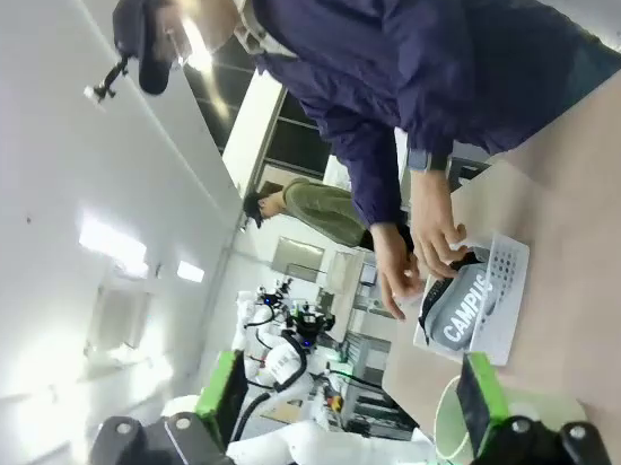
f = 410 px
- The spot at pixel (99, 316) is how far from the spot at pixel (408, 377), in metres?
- 2.514 m
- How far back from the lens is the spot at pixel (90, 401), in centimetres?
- 267.0 cm
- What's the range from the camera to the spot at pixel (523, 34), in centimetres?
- 55.5 cm
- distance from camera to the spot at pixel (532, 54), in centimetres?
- 57.0 cm
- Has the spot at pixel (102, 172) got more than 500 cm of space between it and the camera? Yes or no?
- no
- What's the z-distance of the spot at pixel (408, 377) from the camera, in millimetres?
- 1009 mm
